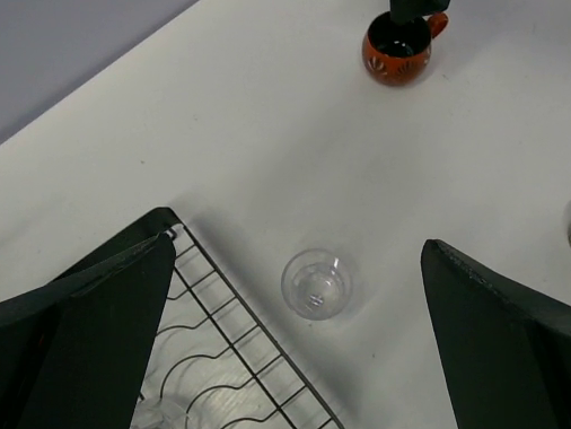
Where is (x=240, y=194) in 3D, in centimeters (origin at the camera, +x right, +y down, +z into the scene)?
(-4.9, -2.3, 50.3)

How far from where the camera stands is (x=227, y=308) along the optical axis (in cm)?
45.9

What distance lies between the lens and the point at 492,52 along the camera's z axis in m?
0.543

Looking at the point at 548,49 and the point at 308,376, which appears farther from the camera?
the point at 548,49

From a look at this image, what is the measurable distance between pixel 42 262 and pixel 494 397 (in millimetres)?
507

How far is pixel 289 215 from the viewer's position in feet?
1.607

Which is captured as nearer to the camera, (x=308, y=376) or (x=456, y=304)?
(x=456, y=304)

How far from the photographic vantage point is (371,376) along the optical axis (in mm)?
427

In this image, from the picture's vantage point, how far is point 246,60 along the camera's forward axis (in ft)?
1.857

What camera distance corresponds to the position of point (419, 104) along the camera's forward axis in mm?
525

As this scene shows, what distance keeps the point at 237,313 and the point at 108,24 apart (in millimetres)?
383

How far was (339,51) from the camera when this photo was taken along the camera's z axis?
56.0 centimetres

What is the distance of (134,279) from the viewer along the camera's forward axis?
124mm

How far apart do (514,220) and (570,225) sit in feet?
0.193

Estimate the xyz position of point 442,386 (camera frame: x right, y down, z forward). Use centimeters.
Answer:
(15.1, 16.4, 41.9)

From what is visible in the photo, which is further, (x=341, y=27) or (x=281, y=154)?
(x=341, y=27)

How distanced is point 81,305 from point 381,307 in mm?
386
